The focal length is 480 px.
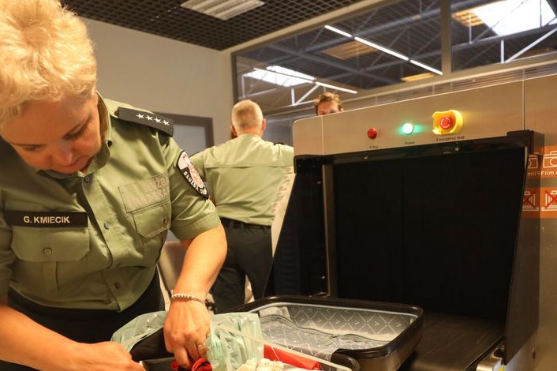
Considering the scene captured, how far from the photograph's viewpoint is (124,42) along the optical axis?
506cm

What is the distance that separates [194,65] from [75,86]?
16.9ft

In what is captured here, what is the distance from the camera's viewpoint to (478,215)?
1.25m

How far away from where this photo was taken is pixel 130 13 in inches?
186

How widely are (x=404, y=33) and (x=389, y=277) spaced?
12.2 feet

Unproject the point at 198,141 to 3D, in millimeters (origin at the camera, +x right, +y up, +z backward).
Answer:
(-937, 489, -5756)

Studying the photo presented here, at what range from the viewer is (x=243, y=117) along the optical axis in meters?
2.83

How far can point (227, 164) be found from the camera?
8.73 feet

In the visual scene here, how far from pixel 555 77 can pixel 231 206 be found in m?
1.79

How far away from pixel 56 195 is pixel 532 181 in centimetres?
104

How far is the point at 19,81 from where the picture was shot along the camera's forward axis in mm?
638

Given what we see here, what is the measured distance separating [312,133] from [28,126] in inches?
37.9

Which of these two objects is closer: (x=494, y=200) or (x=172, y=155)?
(x=172, y=155)

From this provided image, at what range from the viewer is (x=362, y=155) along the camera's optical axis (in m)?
1.34

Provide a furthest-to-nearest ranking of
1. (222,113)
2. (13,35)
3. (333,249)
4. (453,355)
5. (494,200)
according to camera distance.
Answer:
(222,113) → (333,249) → (494,200) → (453,355) → (13,35)

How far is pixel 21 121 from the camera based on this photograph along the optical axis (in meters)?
0.68

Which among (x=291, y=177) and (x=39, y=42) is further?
(x=291, y=177)

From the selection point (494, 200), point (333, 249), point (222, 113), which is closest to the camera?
point (494, 200)

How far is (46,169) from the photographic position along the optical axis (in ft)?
2.57

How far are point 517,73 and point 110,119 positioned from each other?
372 cm

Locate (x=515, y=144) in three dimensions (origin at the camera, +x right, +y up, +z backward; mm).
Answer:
(525, 86, -1088)

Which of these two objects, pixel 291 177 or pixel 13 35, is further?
pixel 291 177

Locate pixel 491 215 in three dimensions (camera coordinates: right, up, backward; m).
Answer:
(0.54, -0.08, -1.23)
